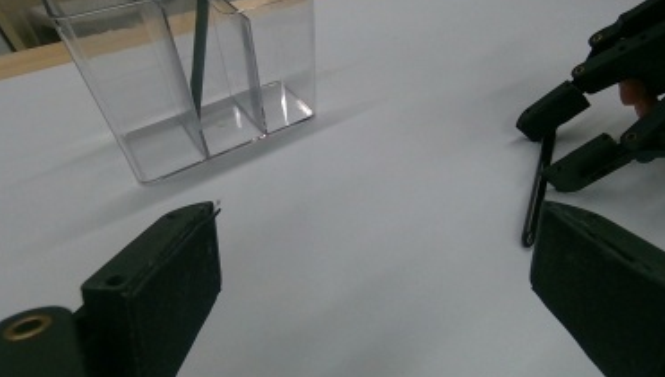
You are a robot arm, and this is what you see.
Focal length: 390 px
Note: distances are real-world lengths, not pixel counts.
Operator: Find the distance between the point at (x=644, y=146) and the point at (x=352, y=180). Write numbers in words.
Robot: One hundred fifty-four millimetres
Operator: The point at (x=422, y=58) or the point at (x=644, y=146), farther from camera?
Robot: The point at (x=422, y=58)
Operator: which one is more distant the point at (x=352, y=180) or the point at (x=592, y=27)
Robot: The point at (x=592, y=27)
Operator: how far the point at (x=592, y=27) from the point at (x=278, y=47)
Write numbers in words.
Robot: Three hundred thirty-seven millimetres
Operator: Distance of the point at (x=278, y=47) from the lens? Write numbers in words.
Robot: Two hundred twenty-nine millimetres
